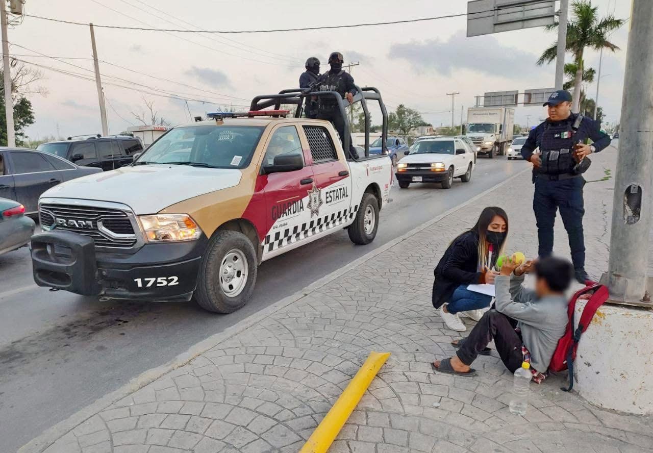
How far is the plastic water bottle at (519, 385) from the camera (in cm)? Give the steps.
Endpoints: (525, 361), (516, 414)
Physical size ≈ 34.4 cm
Size in the image = sqrt((525 - 516)^2 + (414 - 361)^2) = 54 px
Focal length ≈ 480 px
Depth = focal length * physical size / size in the image = 480 * 34.4 / 54 = 305.8 cm
